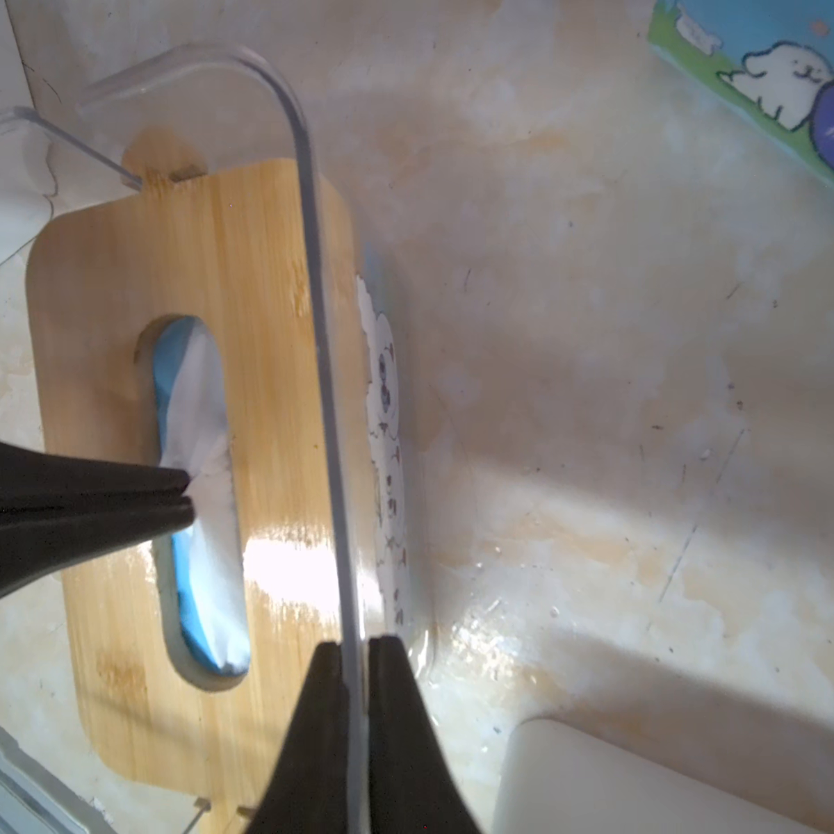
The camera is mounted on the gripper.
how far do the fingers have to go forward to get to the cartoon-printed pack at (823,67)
6.0 cm
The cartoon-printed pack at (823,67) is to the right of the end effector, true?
Yes
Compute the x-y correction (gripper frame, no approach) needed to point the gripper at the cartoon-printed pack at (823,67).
Right 10.2 cm, up 10.5 cm
